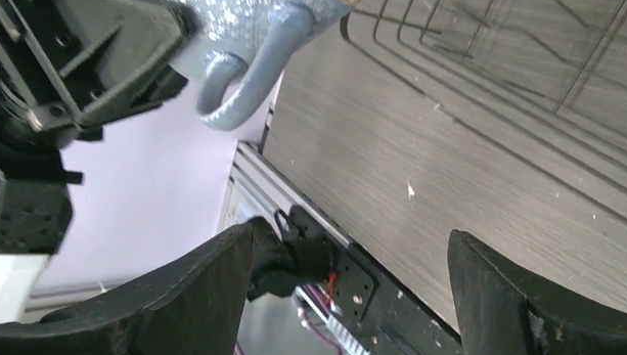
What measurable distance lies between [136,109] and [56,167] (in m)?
0.11

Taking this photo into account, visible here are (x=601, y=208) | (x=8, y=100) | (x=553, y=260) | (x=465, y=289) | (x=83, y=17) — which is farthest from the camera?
(x=553, y=260)

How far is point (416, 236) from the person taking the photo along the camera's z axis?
0.49m

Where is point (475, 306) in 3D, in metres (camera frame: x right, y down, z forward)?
(0.042, 0.034, 0.111)

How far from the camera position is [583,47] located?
34.6cm

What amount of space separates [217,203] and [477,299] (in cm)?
79.2

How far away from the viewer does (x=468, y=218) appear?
0.43m

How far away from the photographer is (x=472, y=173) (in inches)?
16.95

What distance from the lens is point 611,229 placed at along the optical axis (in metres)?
0.33

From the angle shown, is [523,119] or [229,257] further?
[523,119]

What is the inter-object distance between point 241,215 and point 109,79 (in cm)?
60.1

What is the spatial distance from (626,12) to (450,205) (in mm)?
227

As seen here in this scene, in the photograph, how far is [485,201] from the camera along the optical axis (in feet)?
1.37

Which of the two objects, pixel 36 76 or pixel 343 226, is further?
pixel 343 226

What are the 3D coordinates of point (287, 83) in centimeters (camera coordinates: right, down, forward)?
(-3.8, -14.7, 70.3)

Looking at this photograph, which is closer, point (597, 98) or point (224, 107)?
point (224, 107)

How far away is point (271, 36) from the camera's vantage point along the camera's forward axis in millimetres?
177

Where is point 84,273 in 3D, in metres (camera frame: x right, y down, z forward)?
(-0.388, 0.165, 0.788)

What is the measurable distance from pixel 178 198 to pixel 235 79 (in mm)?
663

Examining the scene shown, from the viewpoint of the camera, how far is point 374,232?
542 millimetres

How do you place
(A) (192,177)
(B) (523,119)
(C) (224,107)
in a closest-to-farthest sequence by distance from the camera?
(C) (224,107), (B) (523,119), (A) (192,177)

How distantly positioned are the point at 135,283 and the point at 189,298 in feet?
0.04

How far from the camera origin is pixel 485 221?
1.366 feet
